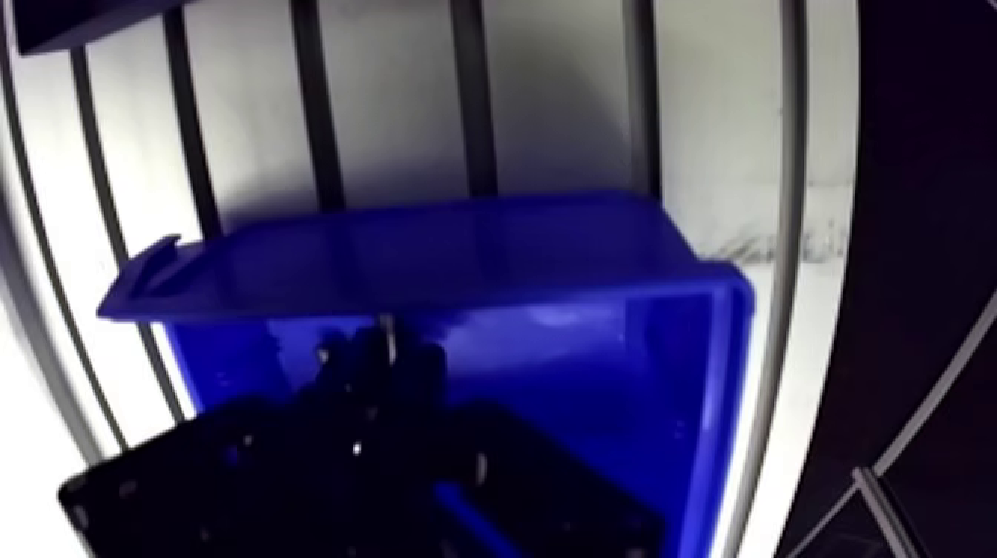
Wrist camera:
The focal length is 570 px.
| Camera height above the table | 17.0 centimetres |
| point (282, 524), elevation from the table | 11.2 centimetres |
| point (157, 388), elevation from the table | 0.0 centimetres |
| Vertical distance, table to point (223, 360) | 2.2 centimetres |
